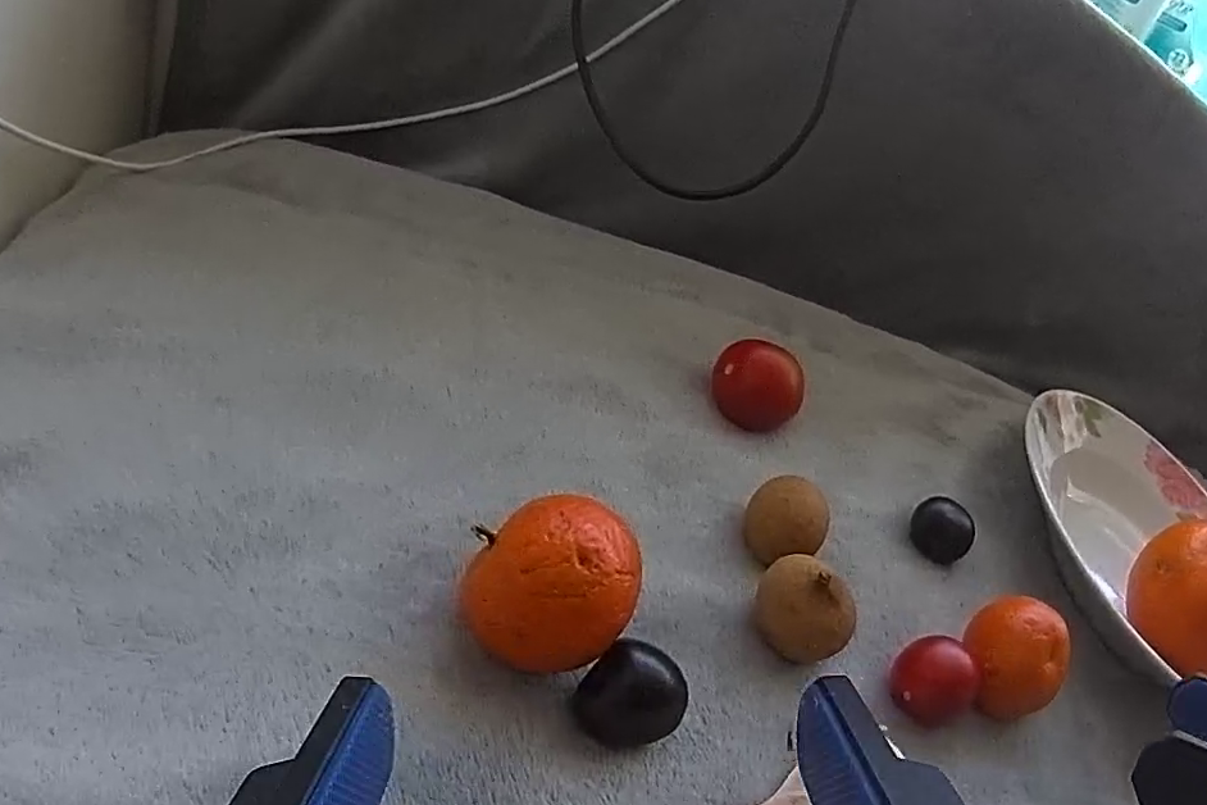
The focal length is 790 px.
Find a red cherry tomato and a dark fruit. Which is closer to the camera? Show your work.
Red cherry tomato: pixel (756, 382), depth ~ 25.6 cm
Dark fruit: pixel (628, 700), depth ~ 16.4 cm
Compare the depths: 16.4 < 25.6
Closer to the camera: dark fruit
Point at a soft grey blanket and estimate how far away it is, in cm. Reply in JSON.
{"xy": [187, 463], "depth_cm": 17.7}
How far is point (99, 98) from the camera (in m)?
0.239
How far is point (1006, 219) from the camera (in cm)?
33.6
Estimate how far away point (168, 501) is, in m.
0.168
